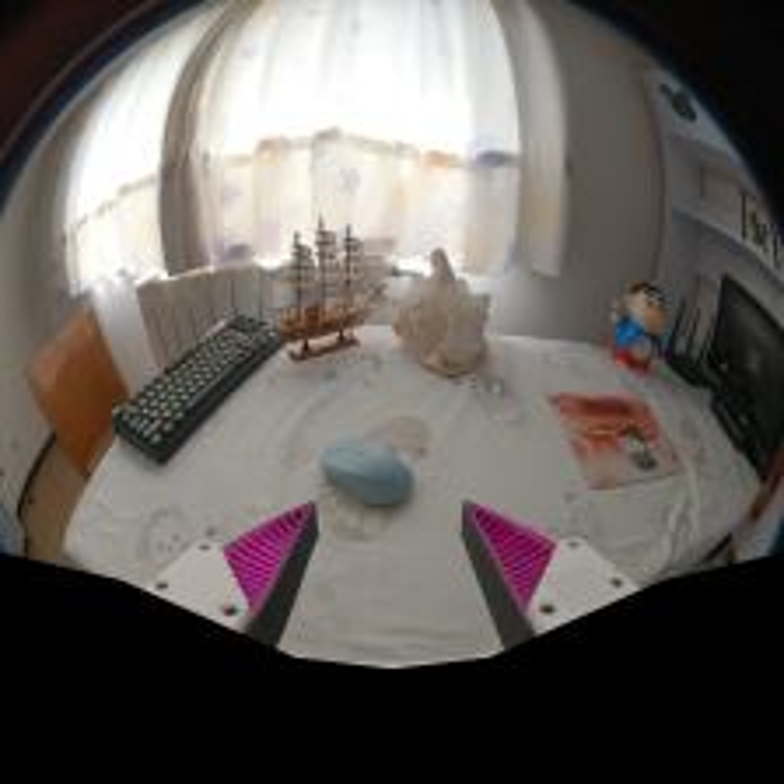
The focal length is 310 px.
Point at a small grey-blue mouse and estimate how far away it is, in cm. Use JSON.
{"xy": [372, 470], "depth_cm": 28.7}
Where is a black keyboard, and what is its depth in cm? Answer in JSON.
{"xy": [169, 411], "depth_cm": 31.9}
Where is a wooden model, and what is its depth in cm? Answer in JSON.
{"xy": [323, 306], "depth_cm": 49.1}
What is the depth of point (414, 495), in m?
0.306
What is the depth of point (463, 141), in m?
0.510
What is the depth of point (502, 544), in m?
0.107
